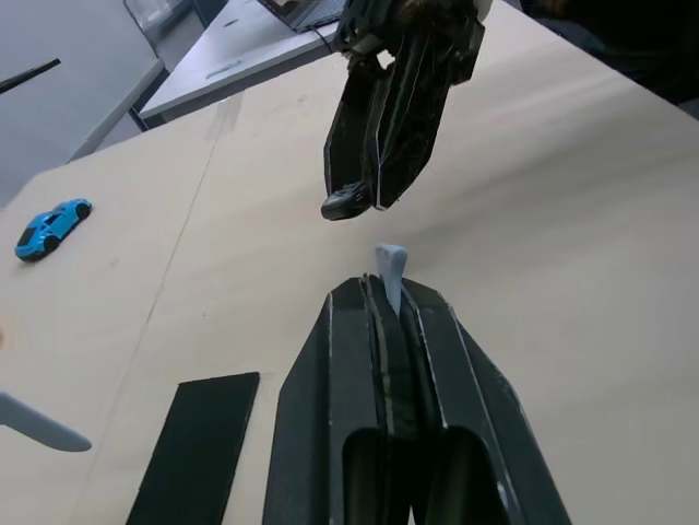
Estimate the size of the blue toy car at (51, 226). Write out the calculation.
Physical size ≈ 9.5 cm
Edge pixels: (20, 259), (78, 199)
Size in pixels = √((78 − 20)² + (259 − 199)²) = 83 px
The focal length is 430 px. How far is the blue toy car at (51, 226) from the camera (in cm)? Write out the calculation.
Depth = focal length × physical size ÷ size in pixels = 430 × 9.5 ÷ 83 = 49.2 cm
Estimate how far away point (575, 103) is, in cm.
32.4
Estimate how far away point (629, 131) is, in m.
0.277
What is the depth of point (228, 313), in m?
0.292
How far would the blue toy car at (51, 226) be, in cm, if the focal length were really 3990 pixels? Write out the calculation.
Depth = focal length × physical size ÷ size in pixels = 3990 × 9.5 ÷ 83 = 456.7 cm
